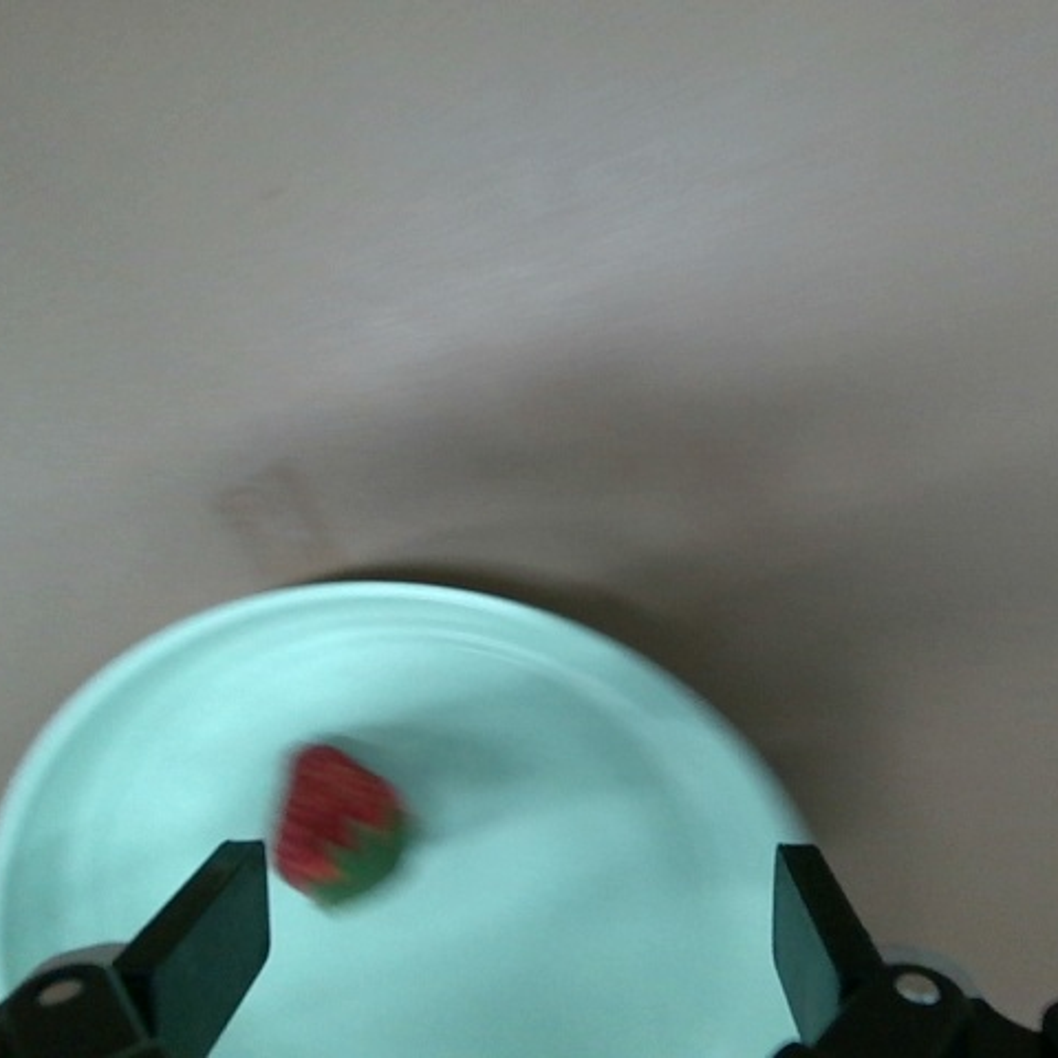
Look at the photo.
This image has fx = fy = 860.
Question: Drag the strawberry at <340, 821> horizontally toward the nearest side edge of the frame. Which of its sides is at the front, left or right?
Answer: Left.

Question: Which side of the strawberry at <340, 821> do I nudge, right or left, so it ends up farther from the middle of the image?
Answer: Right.

